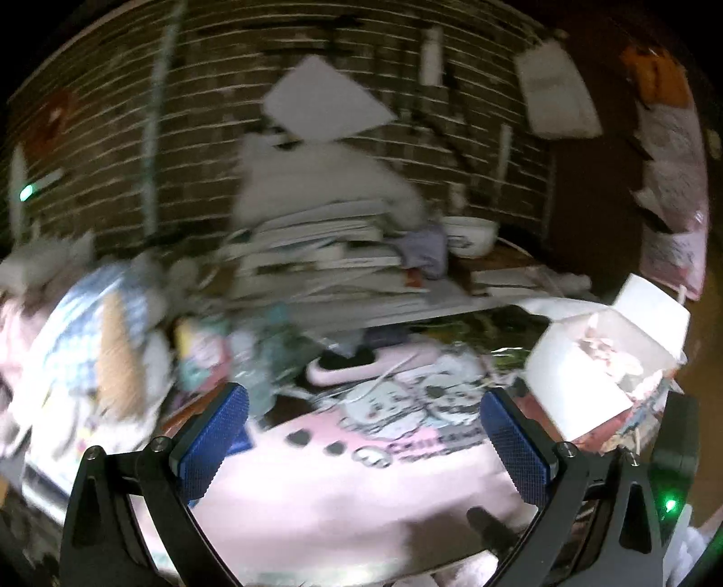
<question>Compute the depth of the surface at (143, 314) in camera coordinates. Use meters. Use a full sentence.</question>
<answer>The camera sees the surface at (143, 314) at a depth of 0.227 meters.</answer>
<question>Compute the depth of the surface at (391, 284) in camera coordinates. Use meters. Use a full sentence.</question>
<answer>The camera sees the surface at (391, 284) at a depth of 0.419 meters.</answer>
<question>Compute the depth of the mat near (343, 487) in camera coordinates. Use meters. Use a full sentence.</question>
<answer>The camera sees the mat near (343, 487) at a depth of 0.229 meters.</answer>
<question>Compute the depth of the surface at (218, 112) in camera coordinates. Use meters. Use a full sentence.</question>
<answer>The camera sees the surface at (218, 112) at a depth of 0.490 meters.</answer>
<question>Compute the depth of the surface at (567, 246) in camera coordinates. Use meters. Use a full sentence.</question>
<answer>The camera sees the surface at (567, 246) at a depth of 0.659 meters.</answer>
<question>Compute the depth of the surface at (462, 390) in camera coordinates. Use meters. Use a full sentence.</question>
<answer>The camera sees the surface at (462, 390) at a depth of 0.365 meters.</answer>
